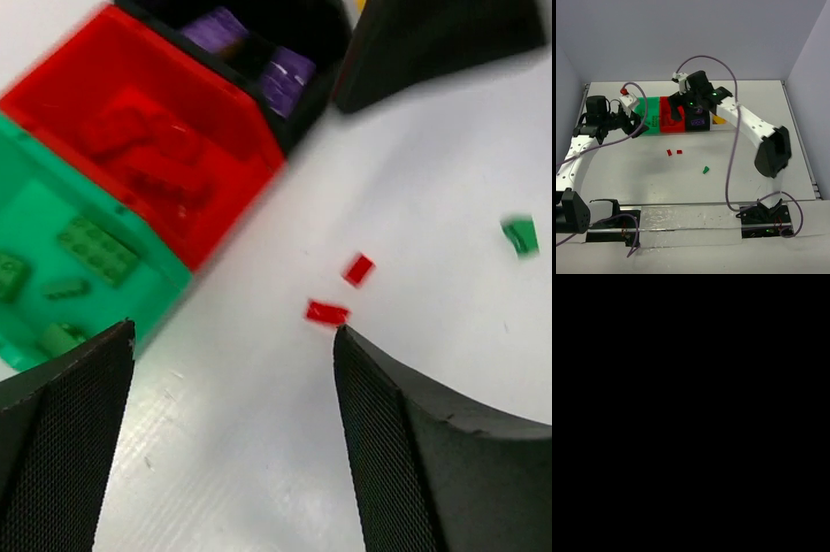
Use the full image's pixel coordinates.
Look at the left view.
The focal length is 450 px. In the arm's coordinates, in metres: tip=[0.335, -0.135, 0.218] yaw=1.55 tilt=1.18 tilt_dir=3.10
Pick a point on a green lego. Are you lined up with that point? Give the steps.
Green lego: at (518, 236)
Going straight down, the gripper lands at: (230, 379)
Error right in the picture ~ 0.246 m
Error up in the picture ~ 0.122 m
Picture right, in the arm's axes = (cos(yaw), sin(yaw)) = (cos(1.55), sin(1.55)) = (0.021, 1.000)
Picture up, in the arm's axes = (-sin(yaw), cos(yaw)) = (-1.000, 0.021)
Move = error right * picture right + error up * picture up = 0.246 * (0.021, 1.000) + 0.122 * (-1.000, 0.021) = (-0.117, 0.249) m
New position = tip + move = (0.335, -0.135) + (-0.117, 0.249) = (0.218, 0.114) m
Distance to move = sqrt((-0.117)**2 + 0.249**2) = 0.275 m
Lined up (within 0.02 m)? 0.275 >= 0.02, so no
